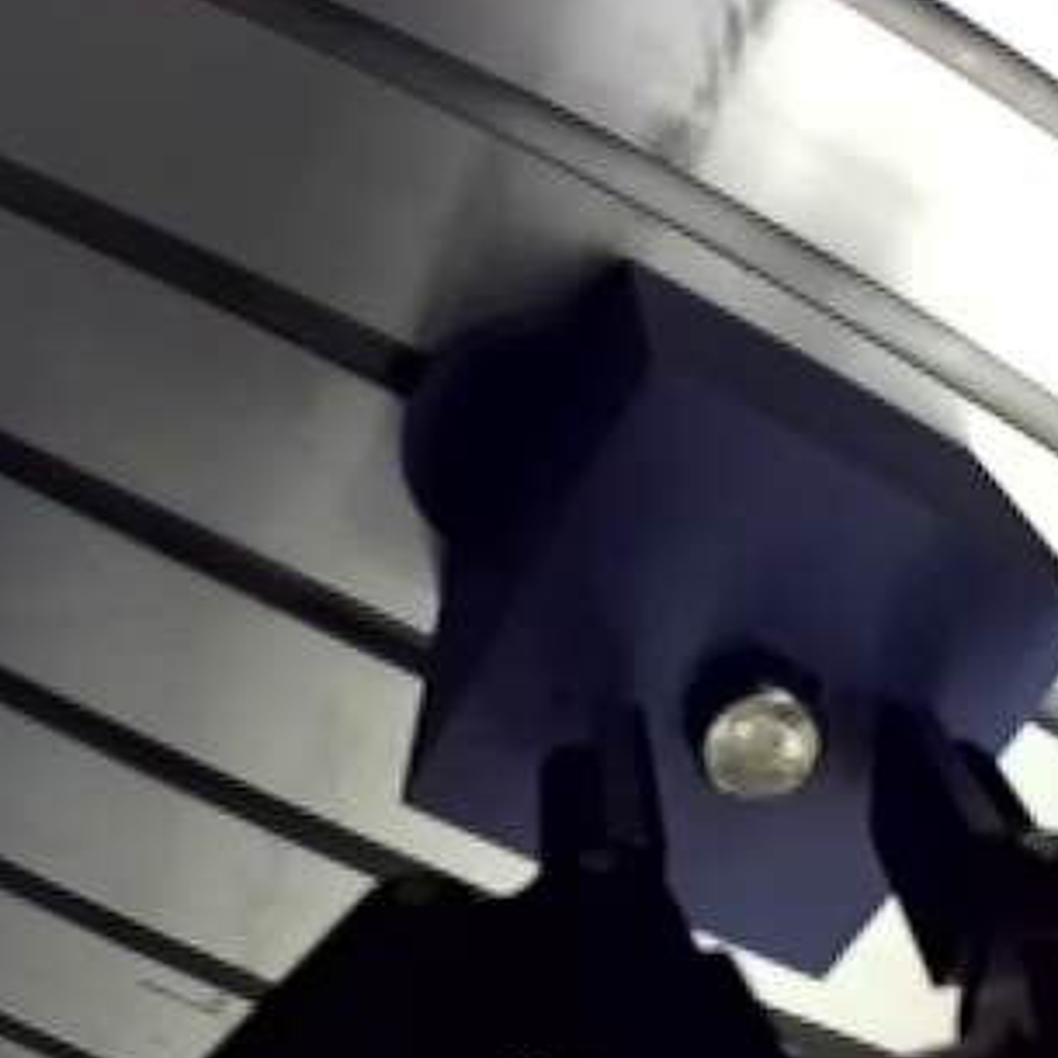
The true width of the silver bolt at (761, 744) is 0.7 inches.
